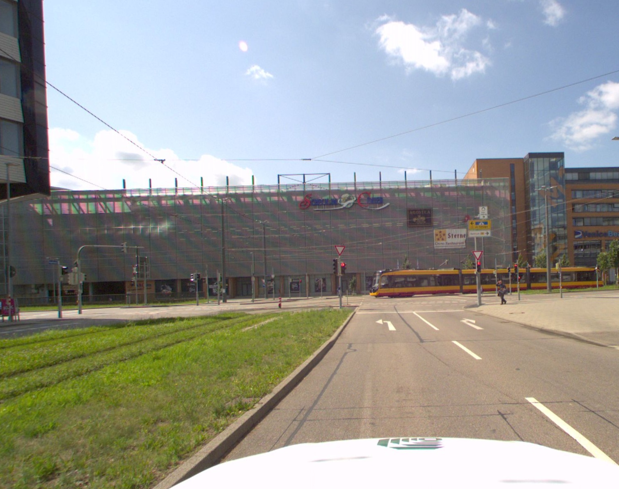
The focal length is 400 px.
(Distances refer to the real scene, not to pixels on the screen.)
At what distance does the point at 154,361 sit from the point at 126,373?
4.03 ft

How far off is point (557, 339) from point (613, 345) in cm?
155

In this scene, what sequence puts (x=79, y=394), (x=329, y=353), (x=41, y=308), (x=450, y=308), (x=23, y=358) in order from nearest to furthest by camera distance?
(x=79, y=394), (x=329, y=353), (x=23, y=358), (x=450, y=308), (x=41, y=308)

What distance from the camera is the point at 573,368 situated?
6.05 m

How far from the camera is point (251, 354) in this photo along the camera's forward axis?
29.6 ft

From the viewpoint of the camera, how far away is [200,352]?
30.7ft

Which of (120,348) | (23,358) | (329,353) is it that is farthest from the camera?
(120,348)

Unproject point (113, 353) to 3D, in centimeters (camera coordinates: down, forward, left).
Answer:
(265, 1073, 452)

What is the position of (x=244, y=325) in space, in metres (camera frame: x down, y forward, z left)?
(3.18, 16.49, 2.39)

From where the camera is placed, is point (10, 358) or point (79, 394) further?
point (10, 358)

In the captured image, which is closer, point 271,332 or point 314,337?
point 314,337

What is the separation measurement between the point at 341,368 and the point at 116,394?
11.4 feet

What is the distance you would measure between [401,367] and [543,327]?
8.17m

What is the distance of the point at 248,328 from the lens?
1579 centimetres

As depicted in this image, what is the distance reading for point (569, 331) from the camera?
10452 millimetres

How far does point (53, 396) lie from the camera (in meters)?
5.99

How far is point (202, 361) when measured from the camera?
329 inches

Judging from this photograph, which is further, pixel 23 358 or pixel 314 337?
pixel 314 337

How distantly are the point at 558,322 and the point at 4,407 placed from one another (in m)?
14.6

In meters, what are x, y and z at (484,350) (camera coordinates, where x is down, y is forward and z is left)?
(2.44, 8.53, -4.09)

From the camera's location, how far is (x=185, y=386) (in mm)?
6179

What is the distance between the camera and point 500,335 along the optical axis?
435 inches

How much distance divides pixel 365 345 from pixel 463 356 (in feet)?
9.58
